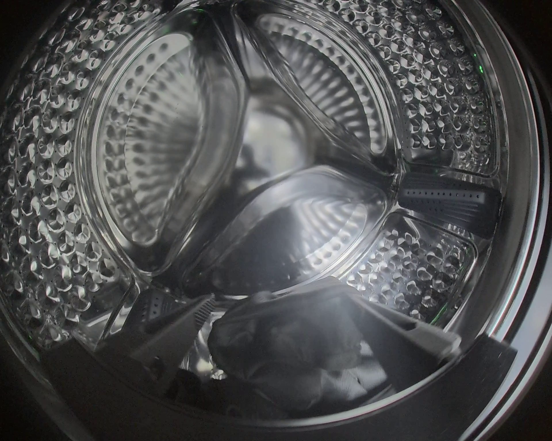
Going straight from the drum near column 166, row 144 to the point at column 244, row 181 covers 0.100 m.
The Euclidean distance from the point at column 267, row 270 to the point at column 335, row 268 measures 0.122 m.
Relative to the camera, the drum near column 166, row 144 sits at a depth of 0.132 m.
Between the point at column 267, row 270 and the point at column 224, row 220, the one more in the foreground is the point at column 224, row 220.
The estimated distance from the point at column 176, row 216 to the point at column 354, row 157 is 0.250 m.
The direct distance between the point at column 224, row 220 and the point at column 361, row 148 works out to 0.218 m.
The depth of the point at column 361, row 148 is 0.191 m.
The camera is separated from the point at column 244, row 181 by 0.169 m.
